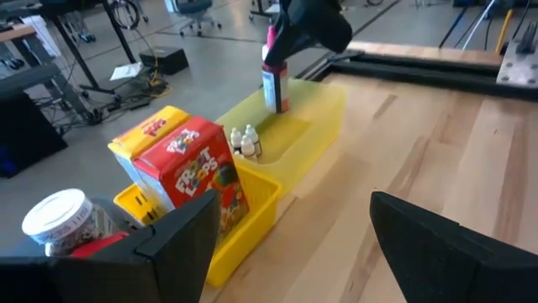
Operator: Which side of the white cap at (59, 215) do I nudge, right or left, so it ends up farther from the middle of the image?
Robot: right
Operator: In a 1x2 grid whose cells are indexed by decreasing x, which cell contains the white cap at (59, 215), column 1 or column 0?
Robot: column 1
